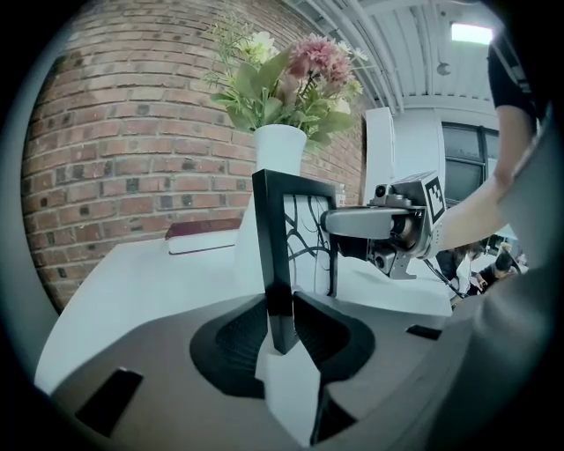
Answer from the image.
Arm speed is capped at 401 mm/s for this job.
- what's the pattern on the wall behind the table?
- It has rows of reddish-brown bricks with pale mortar lines between them.
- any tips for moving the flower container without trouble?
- Grip gently, keep it upright.
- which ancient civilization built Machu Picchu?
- The Inca built Machu Picchu in the 15th century.
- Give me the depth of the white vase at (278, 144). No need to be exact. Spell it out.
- Five inches.
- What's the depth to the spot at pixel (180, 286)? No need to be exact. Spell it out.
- Seven inches.
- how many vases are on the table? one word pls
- One
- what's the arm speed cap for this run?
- 401 mm/s
